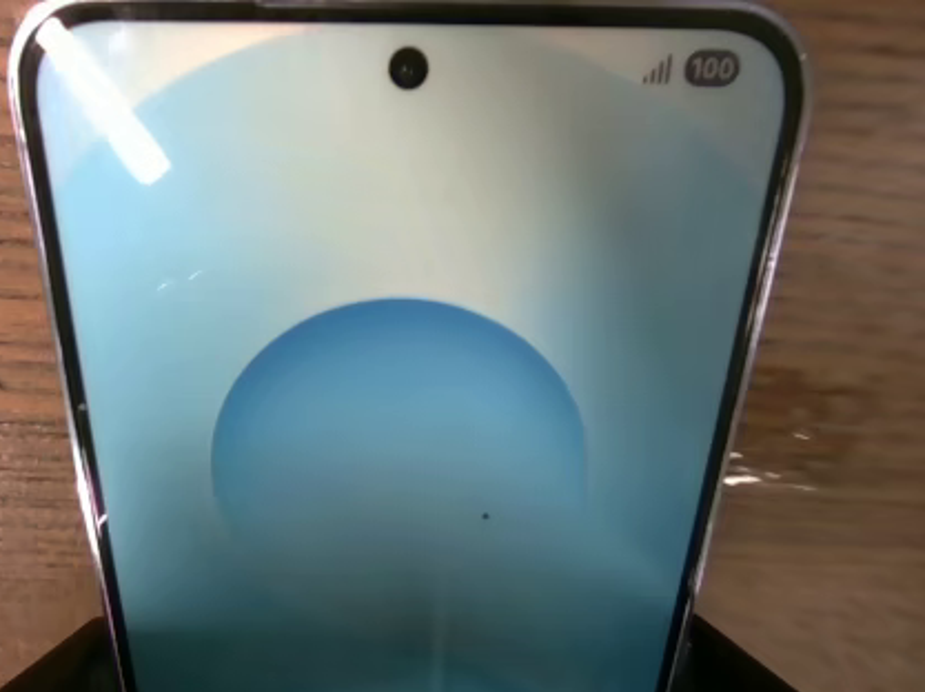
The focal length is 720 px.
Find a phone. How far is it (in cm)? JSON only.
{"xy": [409, 214], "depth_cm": 7.0}
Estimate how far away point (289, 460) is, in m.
0.08
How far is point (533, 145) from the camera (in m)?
0.07
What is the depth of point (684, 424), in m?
0.08
